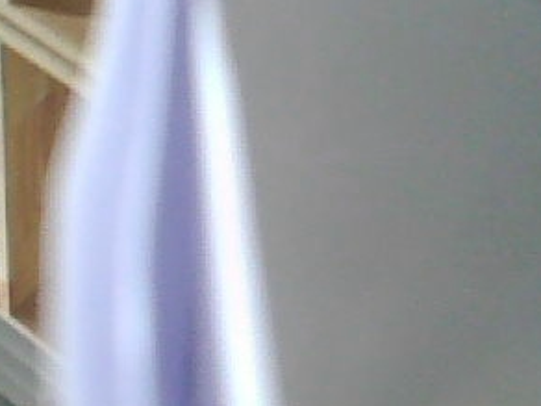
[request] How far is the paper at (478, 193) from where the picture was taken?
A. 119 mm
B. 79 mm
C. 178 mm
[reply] C.
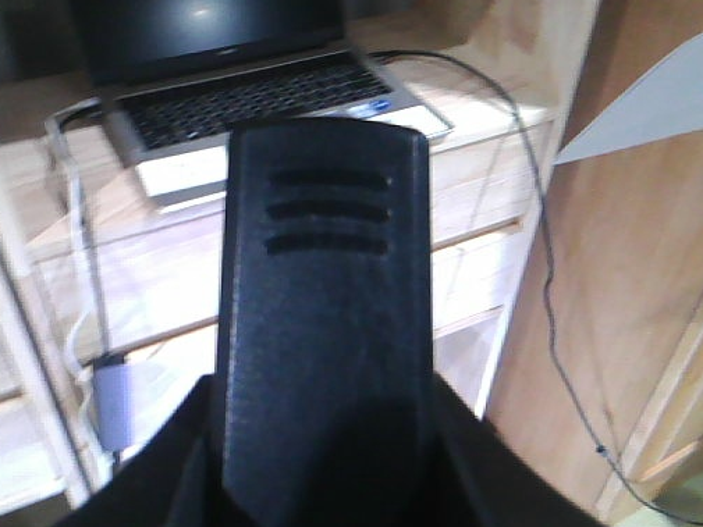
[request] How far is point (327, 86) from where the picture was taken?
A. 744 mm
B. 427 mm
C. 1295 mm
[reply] A.
